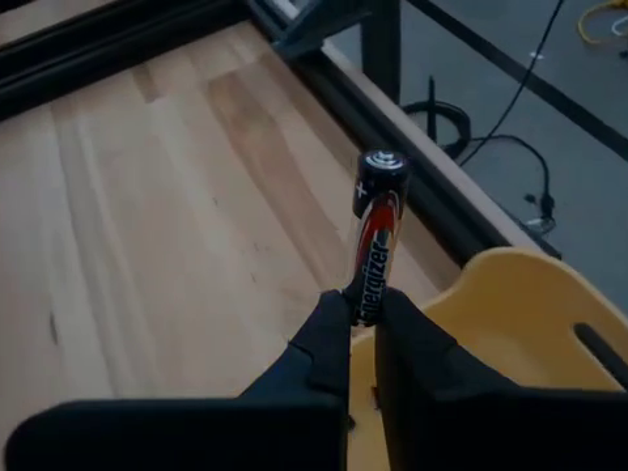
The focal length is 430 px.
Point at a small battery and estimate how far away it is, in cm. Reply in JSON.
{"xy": [383, 170], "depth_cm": 8.5}
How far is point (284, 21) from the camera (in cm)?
32.3
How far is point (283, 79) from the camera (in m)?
0.32
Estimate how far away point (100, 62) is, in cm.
34.3
